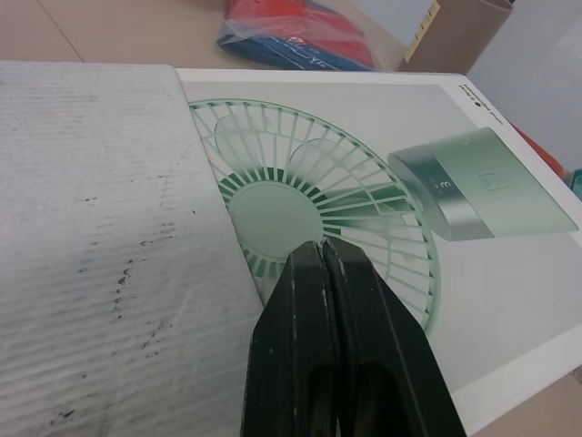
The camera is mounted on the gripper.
* **farther from camera (the spot at [278, 21] vs the spot at [225, 157]):** The spot at [278, 21].
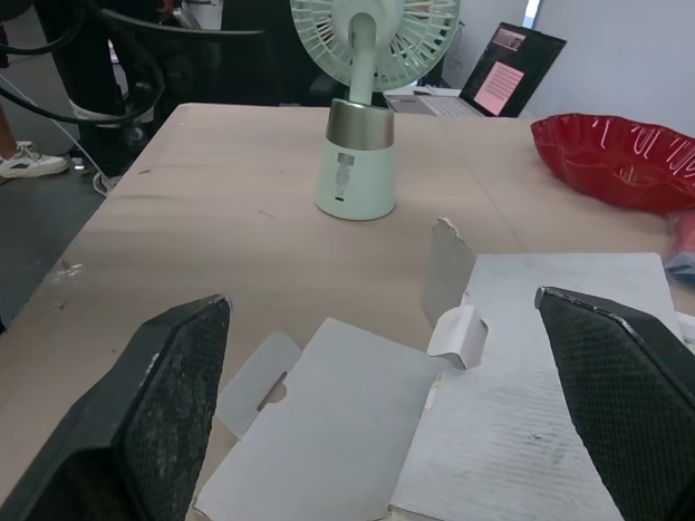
* **farther from camera (the spot at [369, 41] vs the spot at [289, 205]):** The spot at [289, 205].
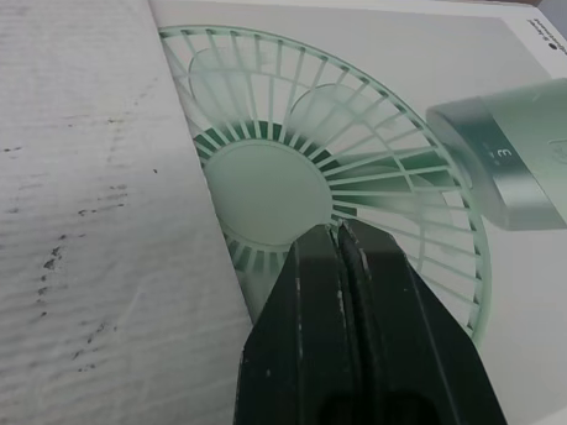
* **farther from camera (the spot at [445, 87] vs the spot at [179, 339]):** The spot at [445, 87].
